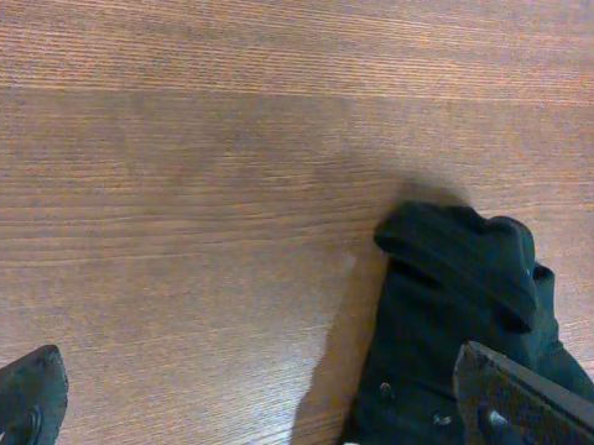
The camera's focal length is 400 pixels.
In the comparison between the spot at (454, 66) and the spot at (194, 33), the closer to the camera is the spot at (194, 33).
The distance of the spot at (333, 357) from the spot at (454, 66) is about 9.8 inches.
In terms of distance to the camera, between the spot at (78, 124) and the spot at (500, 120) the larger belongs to the spot at (500, 120).
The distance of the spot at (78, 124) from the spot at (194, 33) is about 3.7 inches.
